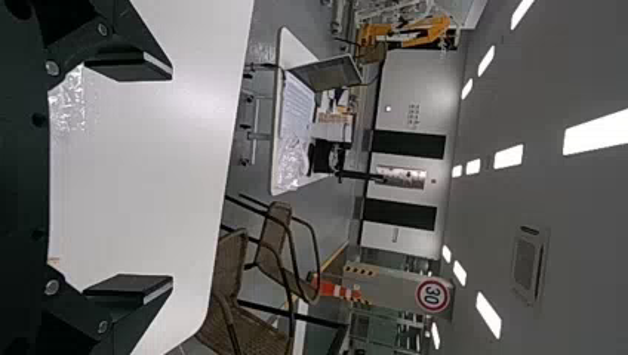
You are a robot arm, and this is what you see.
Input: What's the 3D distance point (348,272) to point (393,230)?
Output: 3.0 m.
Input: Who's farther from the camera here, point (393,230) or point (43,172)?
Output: Point (393,230).
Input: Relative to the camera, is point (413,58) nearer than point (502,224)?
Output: Nope.
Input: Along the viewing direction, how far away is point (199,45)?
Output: 0.5 m.
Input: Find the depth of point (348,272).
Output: 7.9 m.
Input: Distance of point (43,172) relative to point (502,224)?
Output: 5.5 m.
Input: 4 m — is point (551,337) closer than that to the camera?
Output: Yep.
